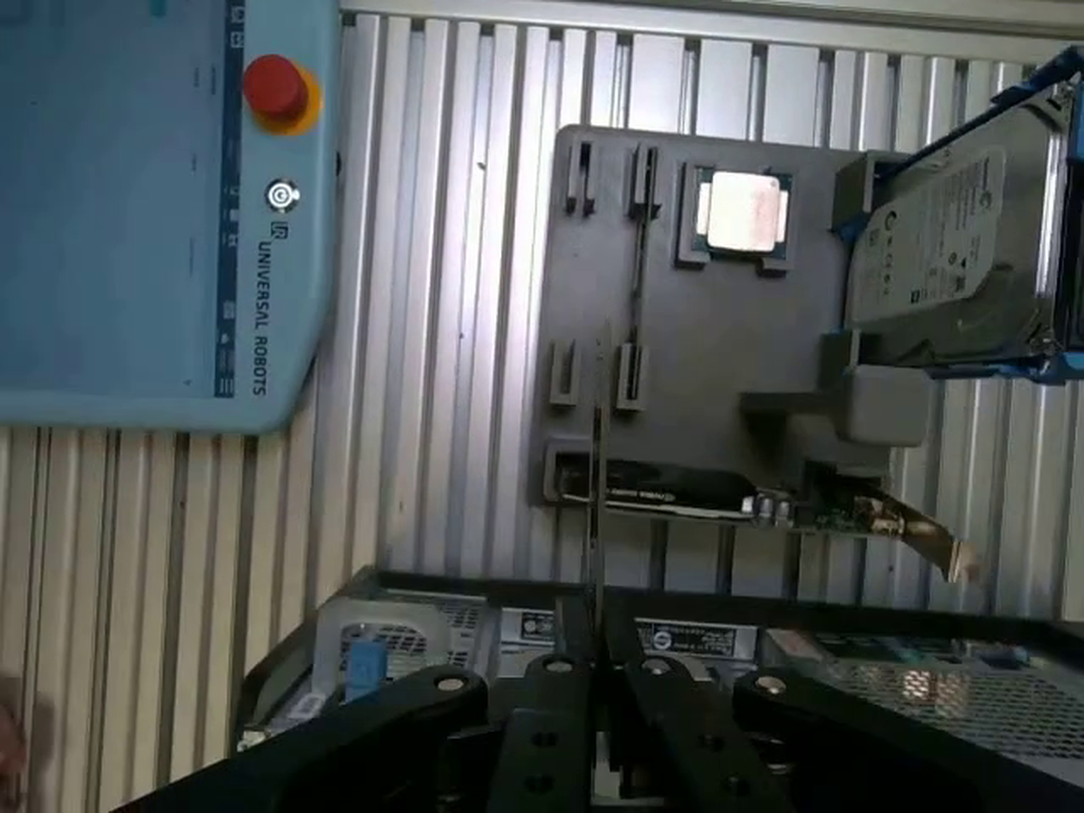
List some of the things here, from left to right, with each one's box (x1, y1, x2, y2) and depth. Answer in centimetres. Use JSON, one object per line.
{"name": "computer processor", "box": [691, 168, 793, 261], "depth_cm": 36.5}
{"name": "hard drive", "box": [845, 86, 1074, 373], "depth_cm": 28.1}

